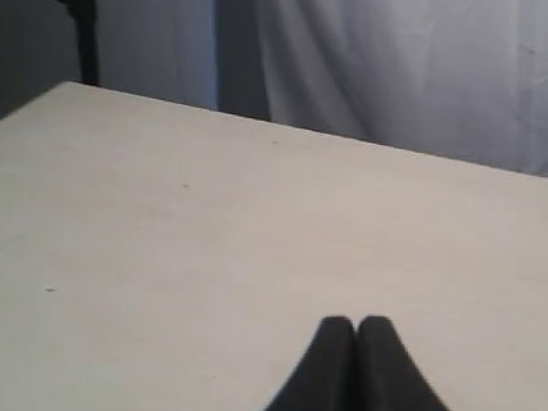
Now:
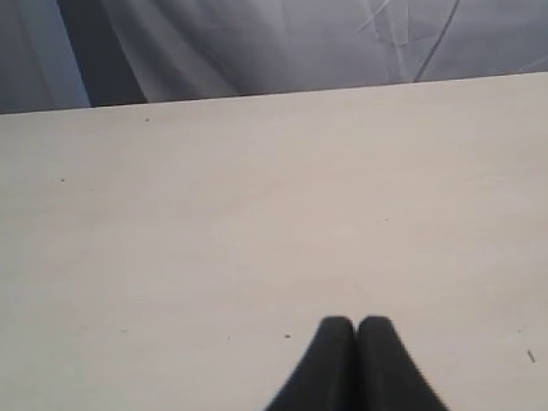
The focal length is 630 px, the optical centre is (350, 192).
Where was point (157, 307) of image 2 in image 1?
[236, 363]
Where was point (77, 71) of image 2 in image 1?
[213, 60]
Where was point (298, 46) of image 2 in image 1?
[431, 101]
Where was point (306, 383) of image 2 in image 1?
on the gripper
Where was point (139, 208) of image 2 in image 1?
[242, 240]
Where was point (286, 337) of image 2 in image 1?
out of view
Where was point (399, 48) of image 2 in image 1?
[534, 130]
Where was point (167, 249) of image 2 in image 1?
[259, 297]
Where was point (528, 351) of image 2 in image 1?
out of view
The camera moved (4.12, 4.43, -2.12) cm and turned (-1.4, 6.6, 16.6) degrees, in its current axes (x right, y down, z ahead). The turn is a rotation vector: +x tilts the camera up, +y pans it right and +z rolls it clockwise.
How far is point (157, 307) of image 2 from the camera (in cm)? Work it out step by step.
Match in image 1: (236, 363)
Lens distortion: small
Without the rotation = (236, 363) rotated by (1.4, -6.6, -16.6) degrees = (214, 387)
Shift in y = 387 - 307 = 80 px
Pixels from centre = 387 - 192 = 195 px
Depth = (focal length · move down - pixels from centre · move ahead) / shift = (630 · 4.43 - 195 · (-2.12)) / 80 = (2790.9 - (-413.4)) / 80 = 3204.3 / 80 = 40.1 cm
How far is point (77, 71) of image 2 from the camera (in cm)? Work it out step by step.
Match in image 1: (213, 60)
Lens distortion: small
Without the rotation = (213, 60) rotated by (1.4, -6.6, -16.6) degrees = (99, 96)
Shift in y = 96 - 71 = 25 px
Pixels from centre = 96 - 192 = -96 px
Depth = (focal length · move down - pixels from centre · move ahead) / shift = (630 · 4.43 - (-96) · (-2.12)) / 25 = (2790.9 - 203.52) / 25 = 2587.38 / 25 = 103.5 cm
